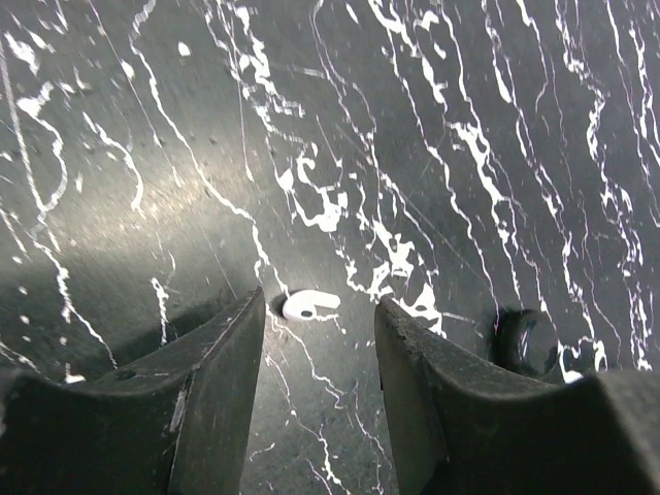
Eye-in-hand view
Robot self-check: advance 1 centimeter in gripper direction; still short of the white earbud at (x=299, y=308)? Format: JSON
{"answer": true}
Follow the gripper's pointing line: does it get within 2 centimeters of the white earbud at (x=299, y=308)? Format: JSON
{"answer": false}
